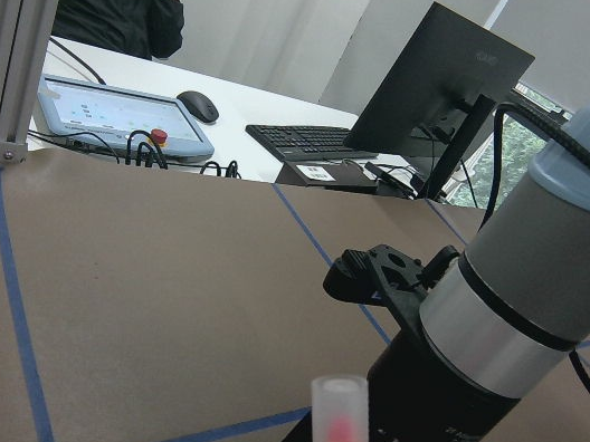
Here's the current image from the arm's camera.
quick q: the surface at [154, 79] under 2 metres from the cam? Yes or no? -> Yes.
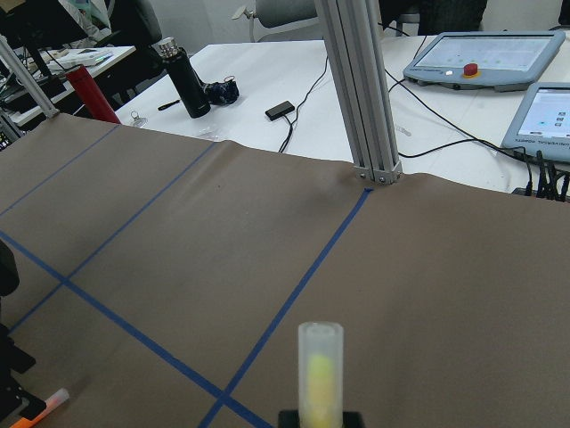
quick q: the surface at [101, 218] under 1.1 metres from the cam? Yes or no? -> Yes.
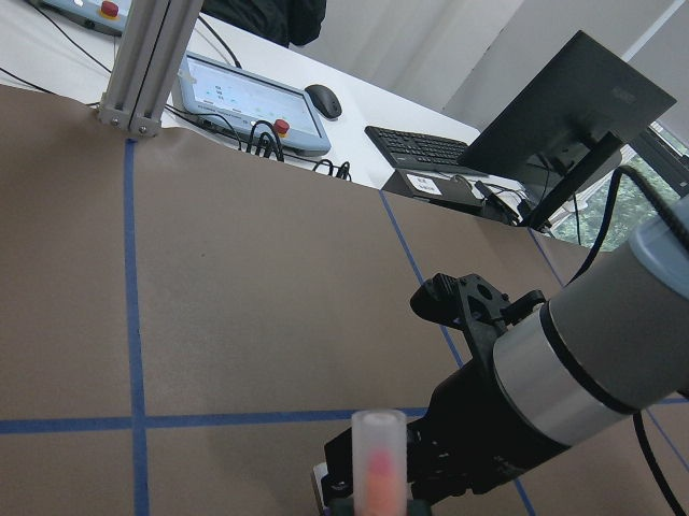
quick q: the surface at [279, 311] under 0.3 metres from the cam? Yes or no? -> No.
